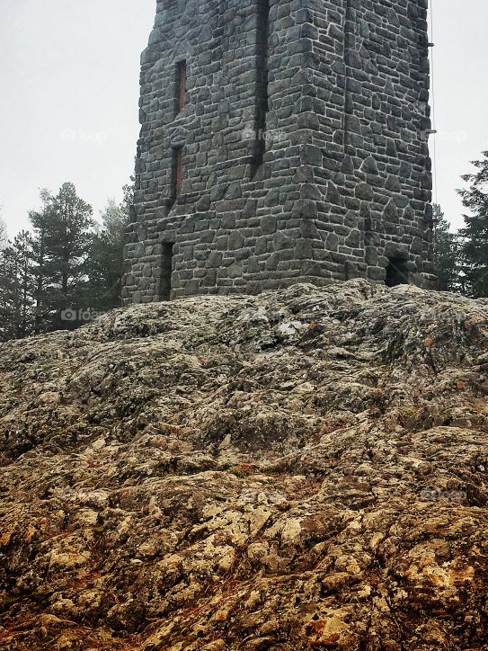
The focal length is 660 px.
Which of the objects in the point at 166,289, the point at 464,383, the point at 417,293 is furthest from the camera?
the point at 166,289

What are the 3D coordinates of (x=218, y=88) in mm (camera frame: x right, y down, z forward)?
(-478, -4517, 12216)

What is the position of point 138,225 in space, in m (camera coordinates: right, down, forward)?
(-2.22, -2.13, 13.83)

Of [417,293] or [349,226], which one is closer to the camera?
[417,293]

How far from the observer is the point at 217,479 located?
13.8 ft

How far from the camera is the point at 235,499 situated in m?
3.90

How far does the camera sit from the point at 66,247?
36565 mm

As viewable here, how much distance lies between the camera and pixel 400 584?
9.47ft

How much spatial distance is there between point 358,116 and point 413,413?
8069 millimetres

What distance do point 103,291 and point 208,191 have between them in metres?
21.3

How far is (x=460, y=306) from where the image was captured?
245 inches

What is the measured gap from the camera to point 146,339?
281 inches

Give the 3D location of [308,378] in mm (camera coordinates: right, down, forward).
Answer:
(547, 431, 5636)

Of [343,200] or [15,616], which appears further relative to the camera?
[343,200]

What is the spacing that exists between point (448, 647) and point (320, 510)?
113 cm

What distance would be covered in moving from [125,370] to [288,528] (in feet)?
9.89

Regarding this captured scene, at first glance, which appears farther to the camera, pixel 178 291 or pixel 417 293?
pixel 178 291

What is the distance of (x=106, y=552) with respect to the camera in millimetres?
3657

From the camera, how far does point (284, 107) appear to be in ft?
36.5

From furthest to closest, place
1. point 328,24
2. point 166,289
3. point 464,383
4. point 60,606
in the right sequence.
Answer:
1. point 166,289
2. point 328,24
3. point 464,383
4. point 60,606

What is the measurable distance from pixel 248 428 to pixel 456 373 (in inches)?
65.7

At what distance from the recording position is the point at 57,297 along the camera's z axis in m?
35.0

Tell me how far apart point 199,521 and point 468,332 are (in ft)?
9.91
